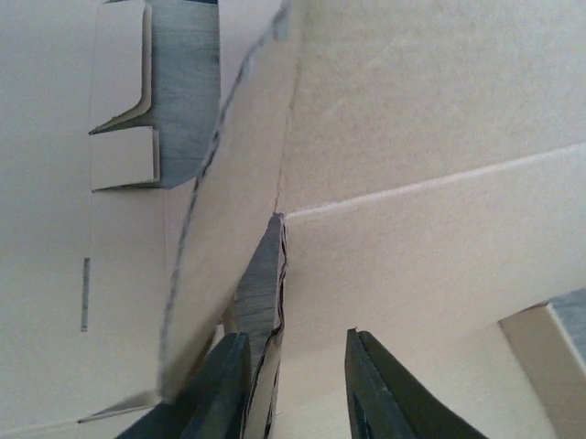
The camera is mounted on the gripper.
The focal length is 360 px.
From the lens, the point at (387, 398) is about 0.06 metres away.
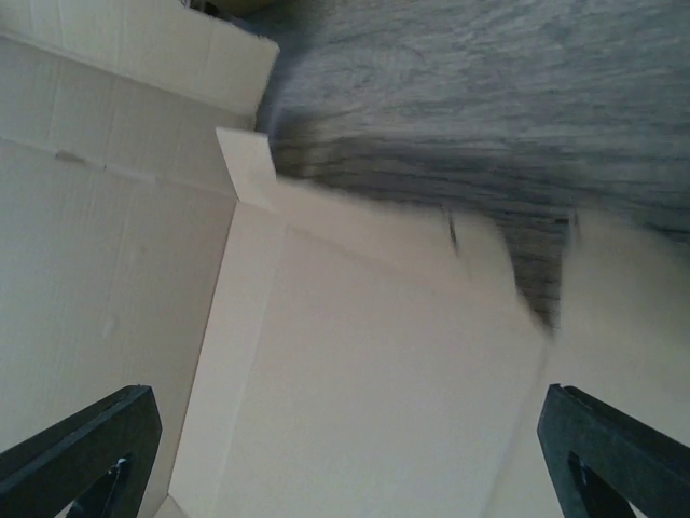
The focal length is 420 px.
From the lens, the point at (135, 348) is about 0.33 metres away.
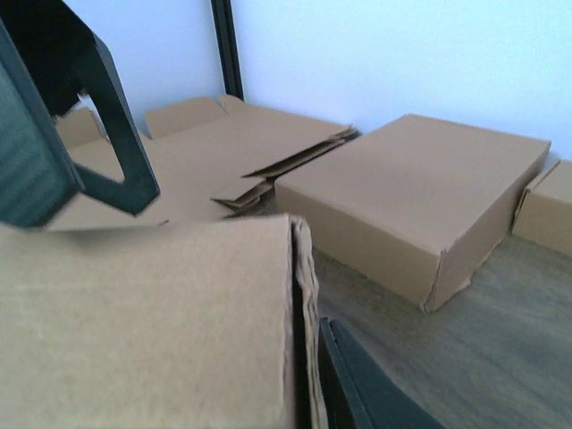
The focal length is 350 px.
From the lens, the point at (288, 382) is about 0.07 metres away.
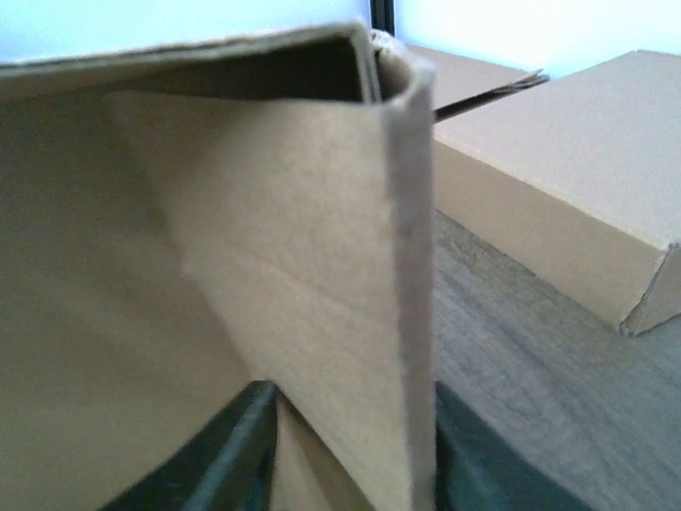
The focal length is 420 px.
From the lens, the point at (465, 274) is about 0.28 metres away.
